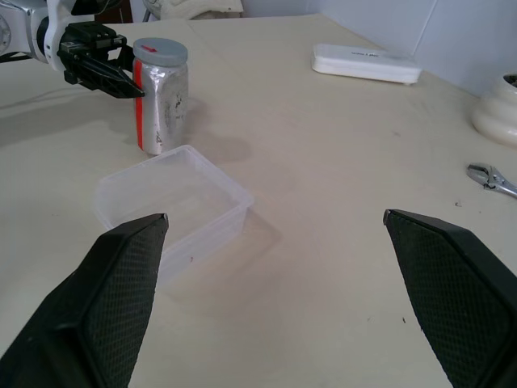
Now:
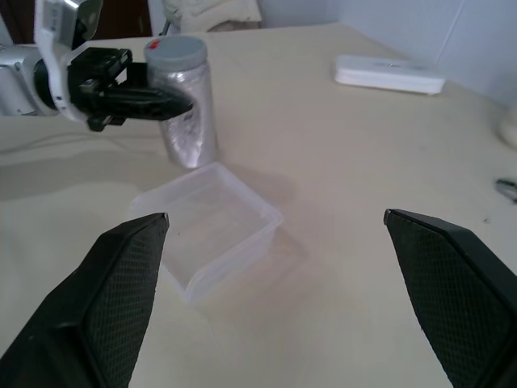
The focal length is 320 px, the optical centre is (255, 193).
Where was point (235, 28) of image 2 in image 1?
[216, 17]
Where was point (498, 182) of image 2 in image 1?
[469, 167]
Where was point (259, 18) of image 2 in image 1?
[241, 9]
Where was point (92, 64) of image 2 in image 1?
moved
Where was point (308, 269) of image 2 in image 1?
[278, 250]
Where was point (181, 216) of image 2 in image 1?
[149, 197]
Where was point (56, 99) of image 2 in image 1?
moved
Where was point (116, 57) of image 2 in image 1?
moved
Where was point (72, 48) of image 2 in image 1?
moved
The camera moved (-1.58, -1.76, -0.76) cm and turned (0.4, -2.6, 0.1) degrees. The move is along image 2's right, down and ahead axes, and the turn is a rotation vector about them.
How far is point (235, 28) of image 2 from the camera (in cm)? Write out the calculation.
Same point in image 1: (216, 17)
Lens distortion: small
With the camera's turn undone = (216, 17) rotated by (-0.4, 2.6, -0.1) degrees = (230, 21)
Shift in y = 21 − 28 = -7 px, too small to triangulate
Depth ≈ 108.3 cm
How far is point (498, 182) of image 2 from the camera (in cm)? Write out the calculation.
Same point in image 1: (469, 167)
Lens distortion: small
With the camera's turn undone = (469, 167) rotated by (-0.4, 2.6, -0.1) degrees = (491, 168)
Shift in y = 168 − 182 = -14 px
Pixels from centre = 168 − 193 = -25 px
Depth = (focal length × move down − pixels from centre × move ahead) / shift = (320 × (-1.76) − (-25) × (-0.76)) / (-14) = (-563.2 − 19) / (-14) = -582.2 / (-14) = 41.6 cm
